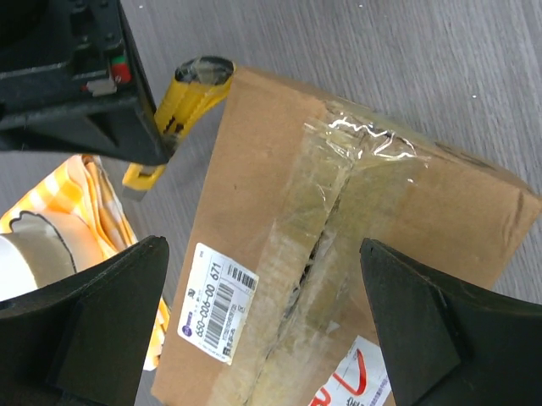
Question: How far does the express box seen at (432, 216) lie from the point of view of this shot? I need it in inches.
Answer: Somewhere near 5.4 in.

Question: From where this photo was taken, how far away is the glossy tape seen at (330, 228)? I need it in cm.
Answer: 15.8 cm or so.

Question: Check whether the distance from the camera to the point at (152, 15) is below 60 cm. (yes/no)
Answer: yes

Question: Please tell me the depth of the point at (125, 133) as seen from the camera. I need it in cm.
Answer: Around 16.9 cm.

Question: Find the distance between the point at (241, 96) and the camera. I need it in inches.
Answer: Roughly 6.6 in from the viewpoint.

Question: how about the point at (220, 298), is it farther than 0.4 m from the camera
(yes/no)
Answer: no

